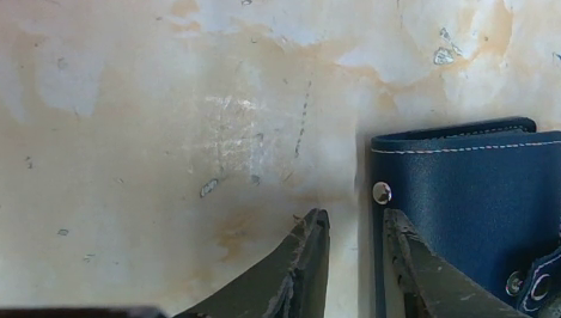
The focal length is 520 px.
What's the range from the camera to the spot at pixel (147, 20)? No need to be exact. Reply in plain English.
The camera is 5 in from the spot at pixel (147, 20).
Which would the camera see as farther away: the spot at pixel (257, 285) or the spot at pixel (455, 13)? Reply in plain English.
The spot at pixel (455, 13) is further away.
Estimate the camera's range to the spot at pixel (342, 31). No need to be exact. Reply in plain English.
Roughly 6 in.
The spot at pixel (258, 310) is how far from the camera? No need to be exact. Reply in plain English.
It's roughly 3 in from the lens.
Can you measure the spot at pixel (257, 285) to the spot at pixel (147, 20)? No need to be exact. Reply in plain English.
approx 3 in
